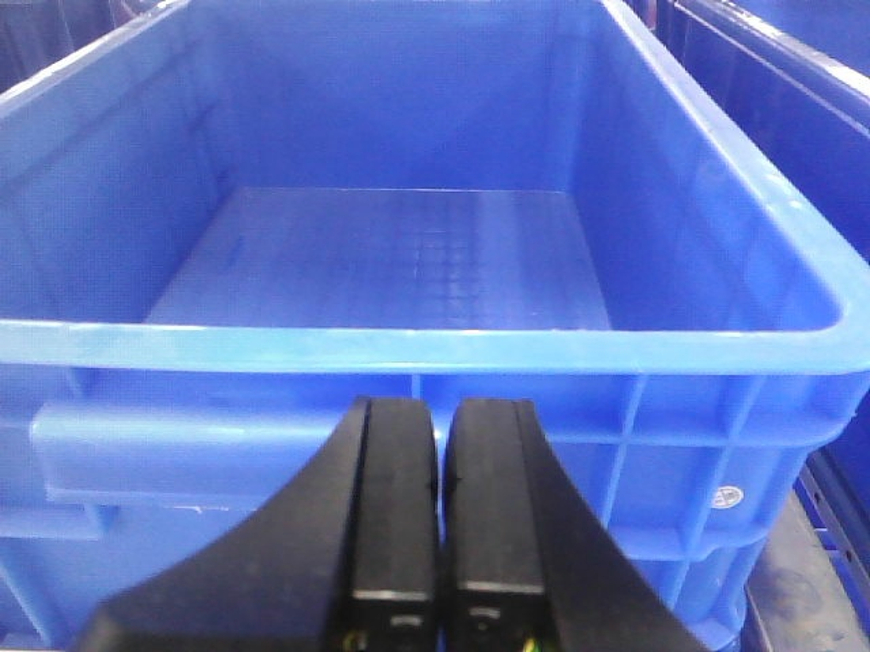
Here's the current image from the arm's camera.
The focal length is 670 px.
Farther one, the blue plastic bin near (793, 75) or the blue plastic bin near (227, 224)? blue plastic bin near (227, 224)
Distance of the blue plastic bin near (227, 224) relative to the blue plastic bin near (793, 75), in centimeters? 39.4
